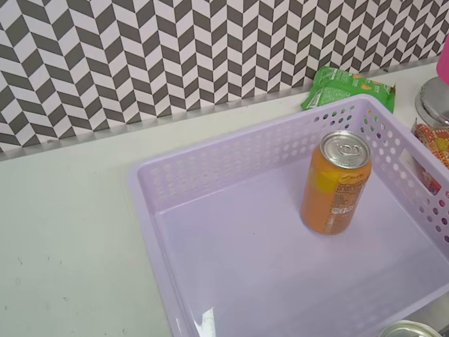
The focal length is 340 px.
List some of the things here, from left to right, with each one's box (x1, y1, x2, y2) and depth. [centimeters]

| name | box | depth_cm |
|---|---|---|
| orange soda can | [301, 131, 371, 235] | 35.7 |
| green snack packet | [301, 67, 396, 113] | 57.5 |

